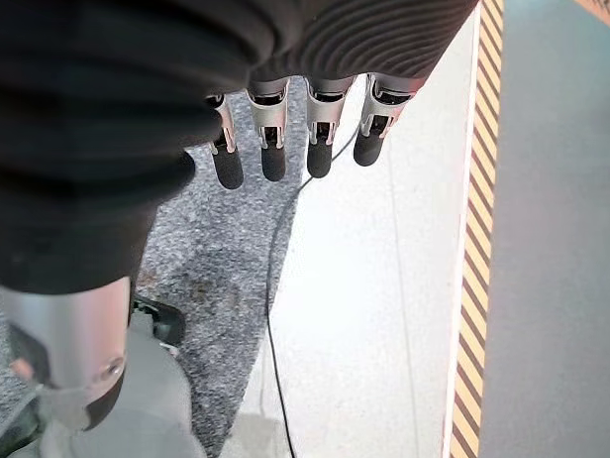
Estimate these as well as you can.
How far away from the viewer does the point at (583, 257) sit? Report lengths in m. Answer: around 0.887 meters
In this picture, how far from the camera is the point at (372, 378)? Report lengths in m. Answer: around 0.611 meters
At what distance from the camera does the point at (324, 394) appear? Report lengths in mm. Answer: around 571 millimeters
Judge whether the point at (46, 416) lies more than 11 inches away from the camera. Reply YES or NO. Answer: NO
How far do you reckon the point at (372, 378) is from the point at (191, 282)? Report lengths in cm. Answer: around 39.8 centimeters
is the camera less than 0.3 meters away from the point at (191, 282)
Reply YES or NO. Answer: NO
